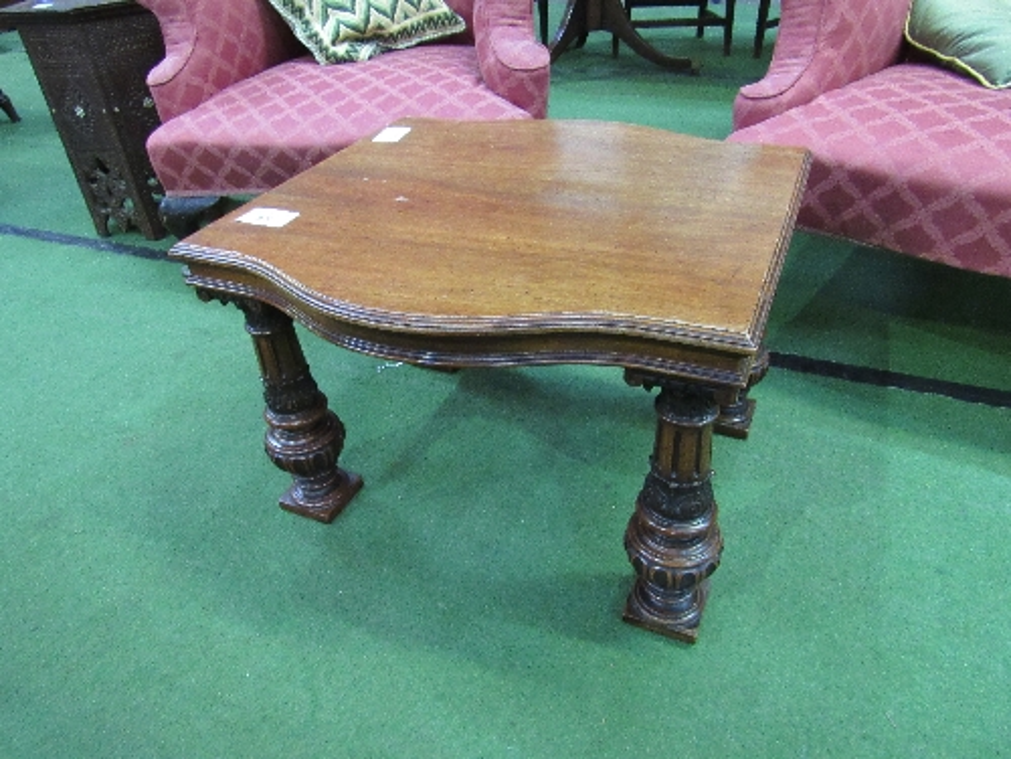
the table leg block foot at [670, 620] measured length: 0.1 meters
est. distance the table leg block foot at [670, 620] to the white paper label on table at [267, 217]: 0.7 meters
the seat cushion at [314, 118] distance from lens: 1.8 meters
